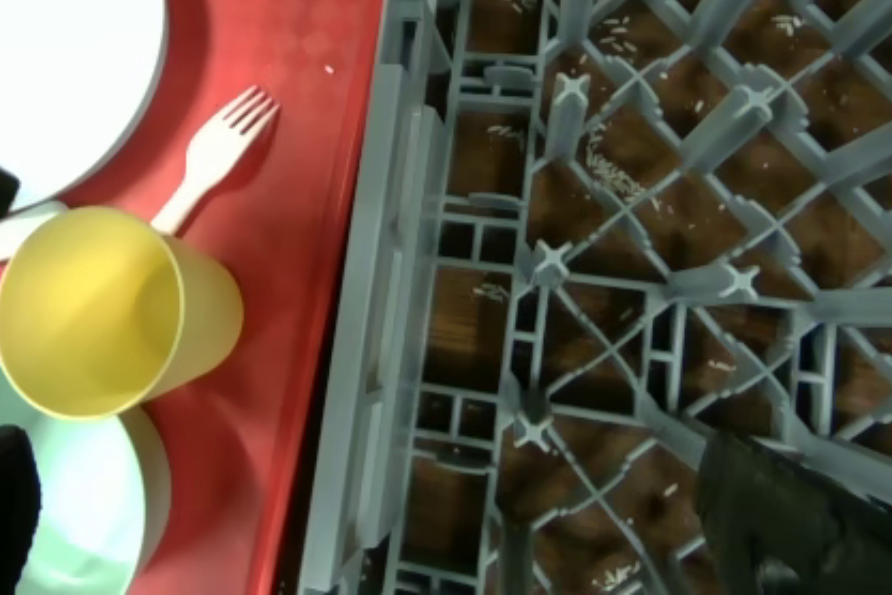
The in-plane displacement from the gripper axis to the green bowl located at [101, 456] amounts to 0.125 m to the left and 0.169 m down.
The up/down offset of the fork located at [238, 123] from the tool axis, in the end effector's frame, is 0.029 m down.
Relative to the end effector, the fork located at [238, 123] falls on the left.
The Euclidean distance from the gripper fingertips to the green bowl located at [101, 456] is 0.272 m.
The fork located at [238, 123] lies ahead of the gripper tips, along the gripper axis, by 0.245 m.
